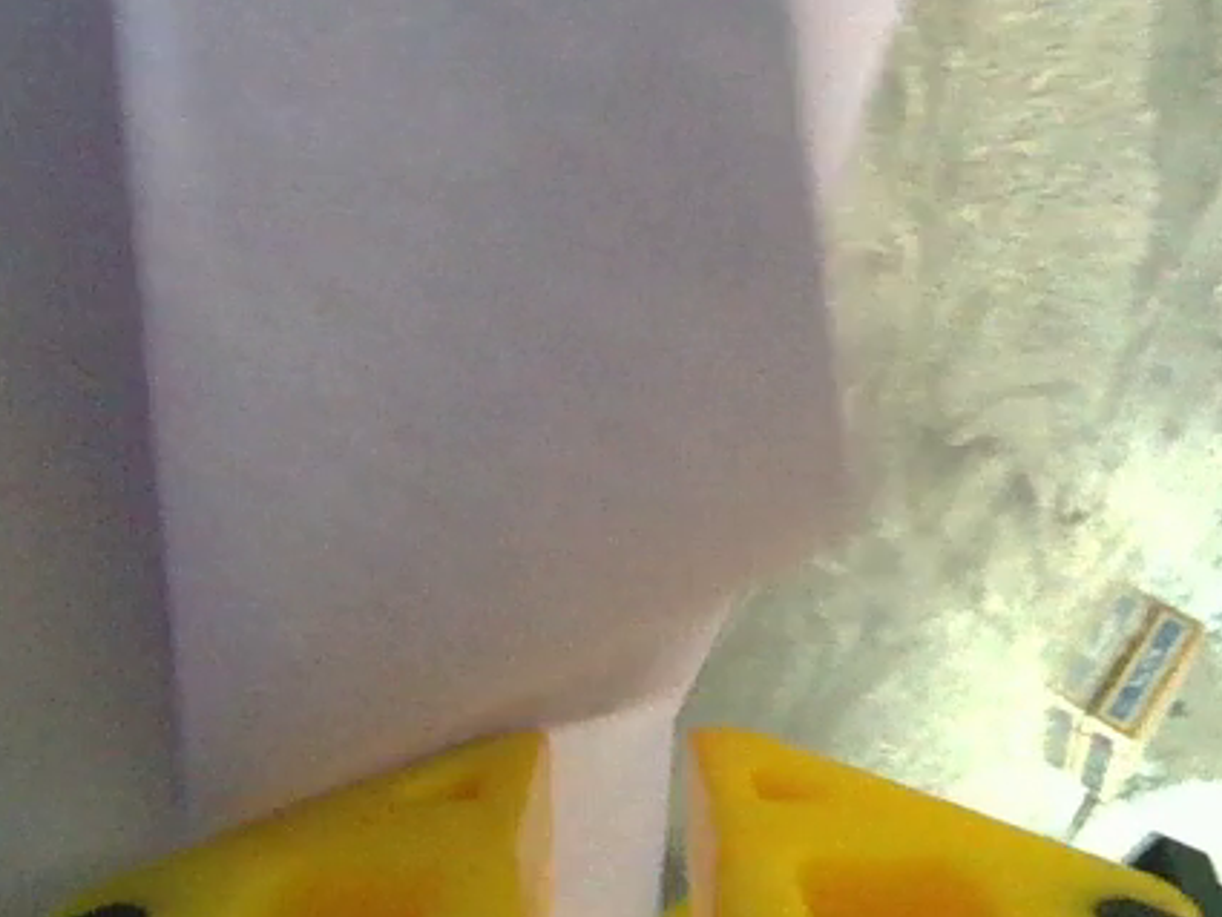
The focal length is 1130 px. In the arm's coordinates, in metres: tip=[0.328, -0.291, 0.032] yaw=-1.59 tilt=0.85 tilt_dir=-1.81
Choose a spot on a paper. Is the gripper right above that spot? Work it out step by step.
Paper: at (470, 194)
Where the gripper would land: (570, 757)
Gap right in the image ≈ -0.001 m
Gap up in the image ≈ 0.051 m
Image right, in the arm's axes = (cos(yaw), sin(yaw)) = (cos(-1.59), sin(-1.59)) = (-0.019, -1.000)
Image up, in the arm's axes = (-sin(yaw), cos(yaw)) = (1.000, -0.019)
Move = gap right × image right + gap up × image up = -0.001 × (-0.019, -1.000) + 0.051 × (1.000, -0.019) = (0.051, 0.000) m
Target = tip + move = (0.328, -0.291) + (0.051, 0.000) = (0.379, -0.291) m
Length of the move = √(0.051² + 0.000²) = 0.051 m
Lined up (within 0.02 m)? 0.051 ≥ 0.02, so no
